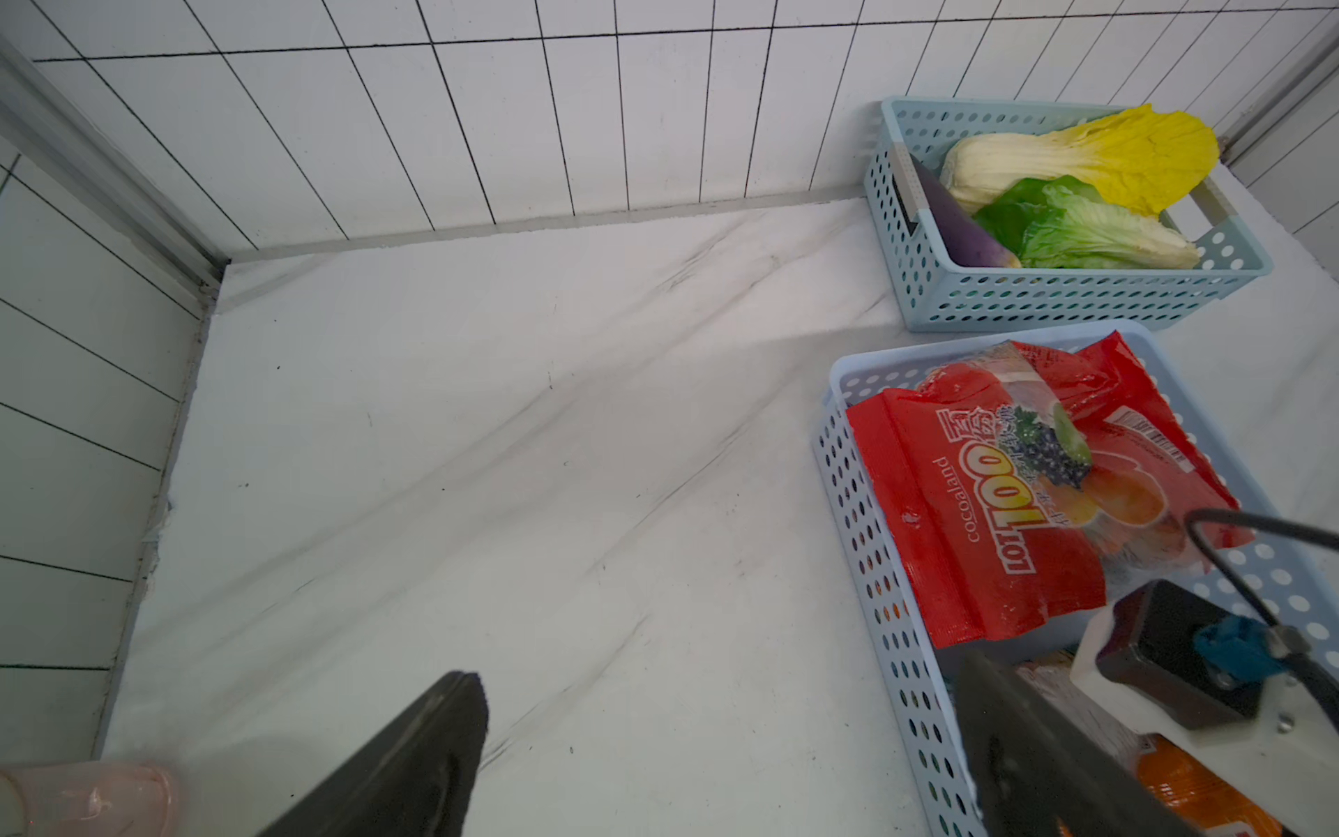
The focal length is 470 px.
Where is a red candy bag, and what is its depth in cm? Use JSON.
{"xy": [1039, 472], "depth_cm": 23.6}
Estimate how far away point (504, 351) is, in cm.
38.4
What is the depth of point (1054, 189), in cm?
39.1
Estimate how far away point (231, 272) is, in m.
0.400
